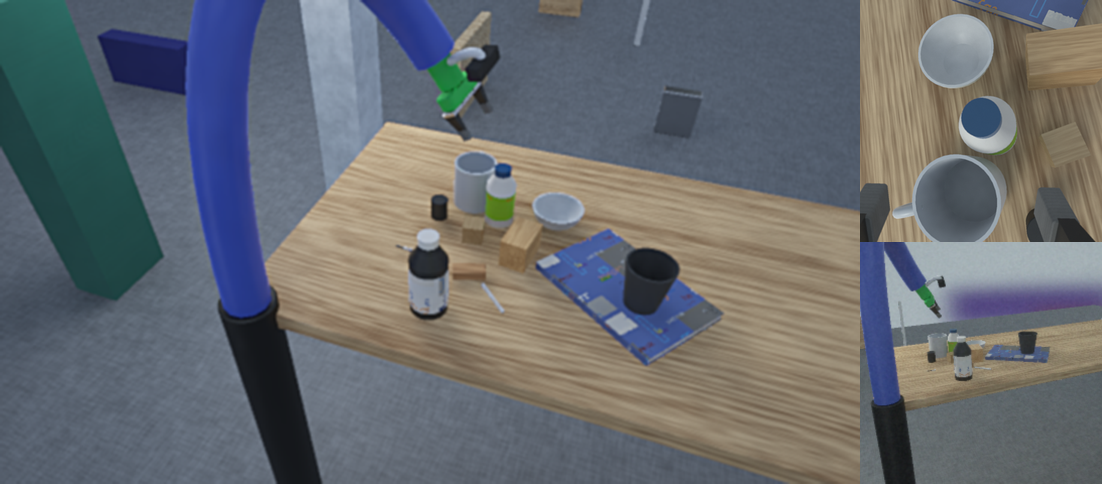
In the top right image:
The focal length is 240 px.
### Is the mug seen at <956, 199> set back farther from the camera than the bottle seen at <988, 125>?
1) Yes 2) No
1

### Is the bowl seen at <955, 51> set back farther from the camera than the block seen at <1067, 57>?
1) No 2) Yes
2

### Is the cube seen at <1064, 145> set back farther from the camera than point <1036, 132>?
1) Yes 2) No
2

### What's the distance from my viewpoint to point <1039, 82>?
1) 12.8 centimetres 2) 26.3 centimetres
2

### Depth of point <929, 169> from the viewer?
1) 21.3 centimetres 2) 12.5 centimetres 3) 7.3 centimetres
1

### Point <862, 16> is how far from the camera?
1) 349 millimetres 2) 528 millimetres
1

